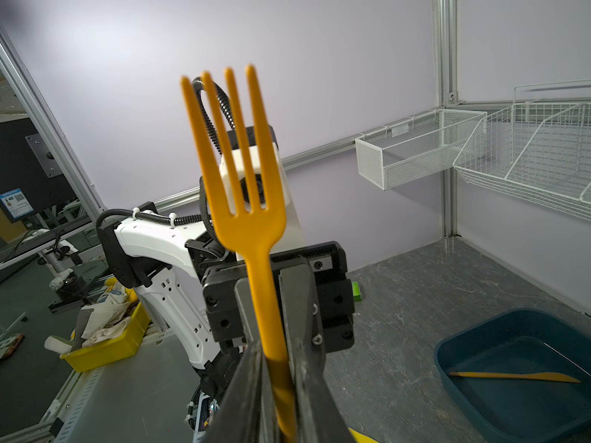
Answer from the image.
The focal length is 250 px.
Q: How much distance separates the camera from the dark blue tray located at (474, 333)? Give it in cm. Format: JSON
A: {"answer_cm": 51.9}
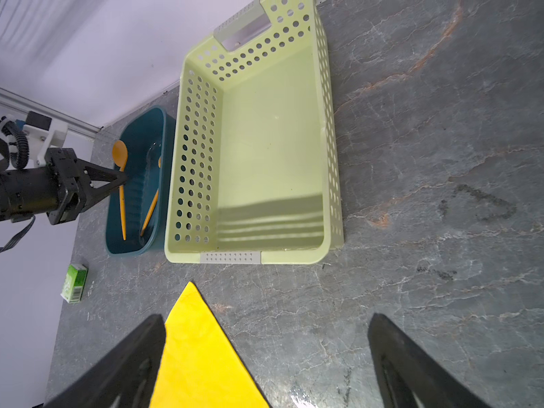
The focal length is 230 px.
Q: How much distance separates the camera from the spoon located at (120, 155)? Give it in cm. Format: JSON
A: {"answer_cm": 40.6}
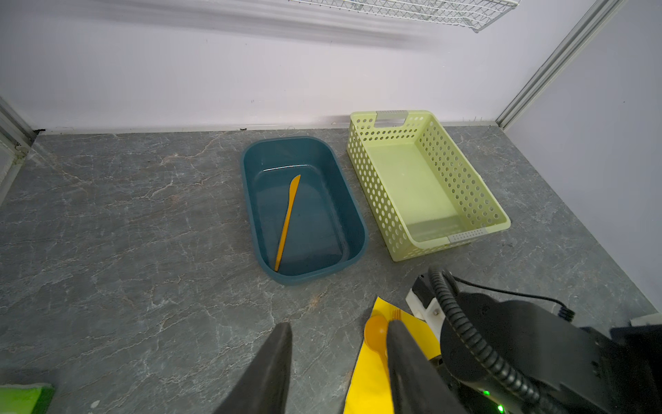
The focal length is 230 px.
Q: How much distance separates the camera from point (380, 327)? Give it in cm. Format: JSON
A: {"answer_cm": 33.3}
